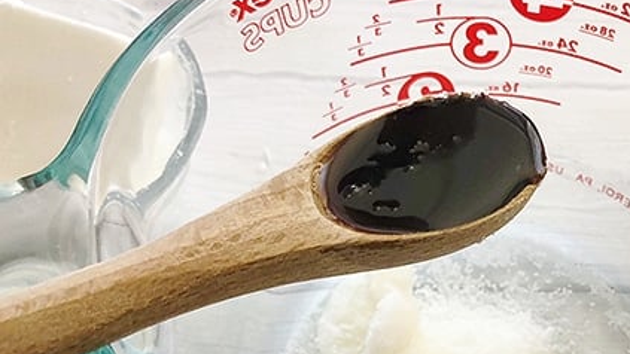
**Question:** Say the depth of the dark oil in spoon. A rough figure will do.
**Answer:** 309 mm

**Question:** What is the distance between the spot at pixel (596,271) and the dark oil in spoon @ (432,165), measured point to point? A rough figure will do.
**Answer:** 91 mm

**Question:** depth from camera for the spot at pixel (14,247)
A rough figure will do.
**Answer:** 336 mm

